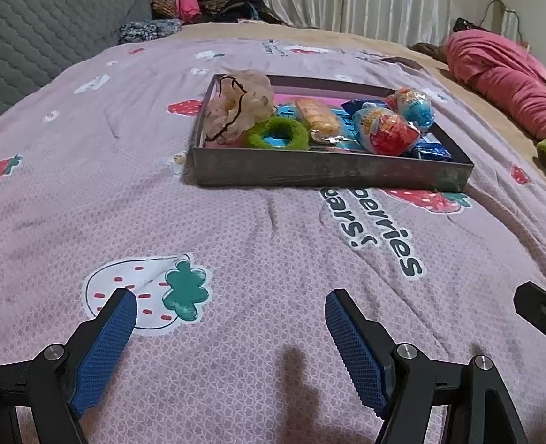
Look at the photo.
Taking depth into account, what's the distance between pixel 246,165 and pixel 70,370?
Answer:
~21.2 cm
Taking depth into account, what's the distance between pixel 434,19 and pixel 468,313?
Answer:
~334.5 cm
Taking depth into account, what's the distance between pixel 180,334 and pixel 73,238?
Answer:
~10.8 cm
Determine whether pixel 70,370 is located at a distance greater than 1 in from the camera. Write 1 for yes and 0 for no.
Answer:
1
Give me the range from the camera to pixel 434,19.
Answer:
~214.1 cm
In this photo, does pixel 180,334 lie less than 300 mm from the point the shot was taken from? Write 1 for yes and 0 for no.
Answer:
1
